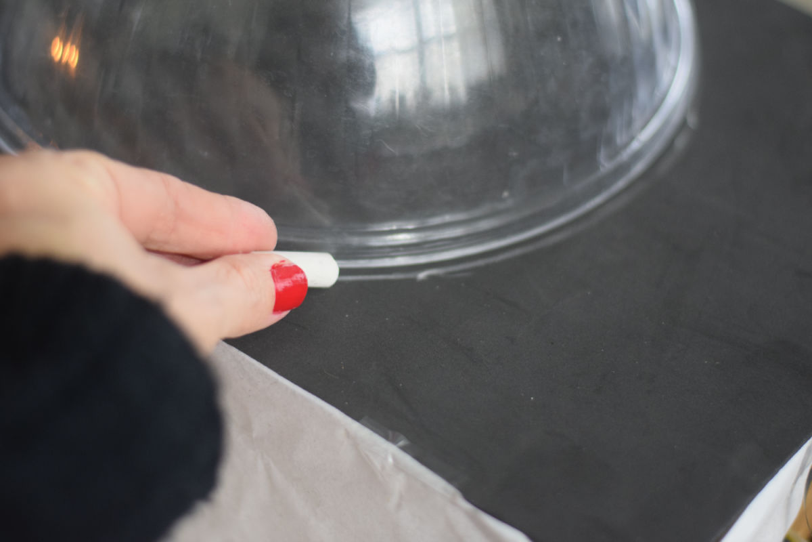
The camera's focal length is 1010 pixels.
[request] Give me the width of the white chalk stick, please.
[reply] 1.0 cm
